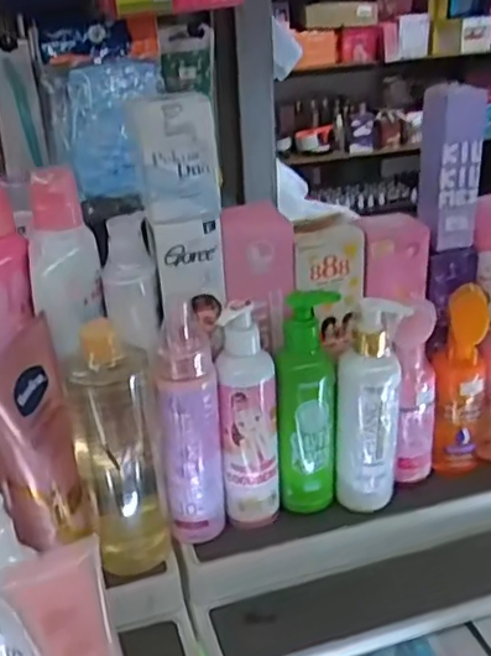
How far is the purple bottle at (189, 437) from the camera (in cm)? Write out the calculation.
Edges: (181, 302), (202, 542)
Actual size ≈ 18.4 cm
Size in pixels = √((202 − 181)² + (542 − 302)²) = 241 px
Focal length ≈ 730 px
Distance = focal length × actual size / size in pixels = 730 × 18.4 / 241 = 55.7 cm
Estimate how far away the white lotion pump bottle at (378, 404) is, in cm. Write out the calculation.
Edges: (380, 297), (357, 512)
Actual size ≈ 17.4 cm
Size in pixels = √((380 − 357)² + (512 − 297)²) = 216 px
Distance = focal length × actual size / size in pixels = 730 × 17.4 / 216 = 58.8 cm
